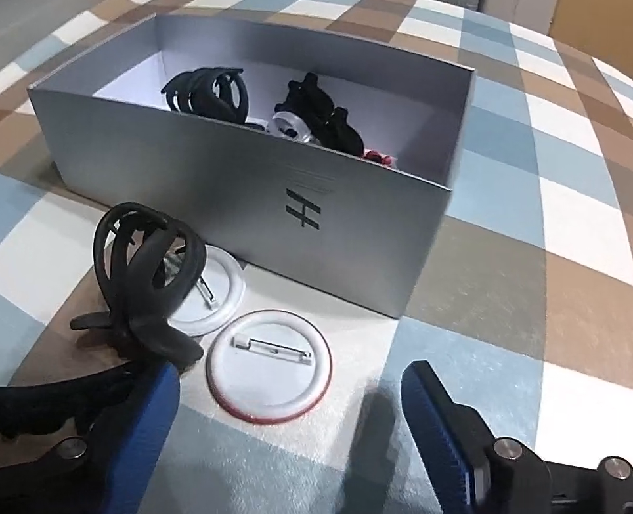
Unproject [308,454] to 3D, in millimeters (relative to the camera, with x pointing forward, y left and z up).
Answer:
(118, 2, -63)

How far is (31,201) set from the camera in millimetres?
182

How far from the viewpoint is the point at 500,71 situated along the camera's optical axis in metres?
0.316

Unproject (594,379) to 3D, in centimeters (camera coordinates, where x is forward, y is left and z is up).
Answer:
(13.6, -11.8, -5.1)

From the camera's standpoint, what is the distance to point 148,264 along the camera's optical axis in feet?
0.369

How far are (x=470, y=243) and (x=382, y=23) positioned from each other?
30.5cm

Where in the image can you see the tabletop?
(611, 331)

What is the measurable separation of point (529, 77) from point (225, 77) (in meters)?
0.300

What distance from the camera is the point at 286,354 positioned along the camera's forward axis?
0.138 metres

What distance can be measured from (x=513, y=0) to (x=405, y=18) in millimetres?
1222

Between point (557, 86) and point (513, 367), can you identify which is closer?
point (513, 367)

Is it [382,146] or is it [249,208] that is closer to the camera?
[249,208]

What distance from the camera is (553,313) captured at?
0.511 feet

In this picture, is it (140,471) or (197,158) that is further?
(197,158)

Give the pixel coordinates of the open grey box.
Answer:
[217,174]

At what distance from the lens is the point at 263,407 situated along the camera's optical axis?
0.124 metres

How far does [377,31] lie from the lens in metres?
0.351

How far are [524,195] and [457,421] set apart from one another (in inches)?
6.45

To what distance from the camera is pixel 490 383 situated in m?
0.135
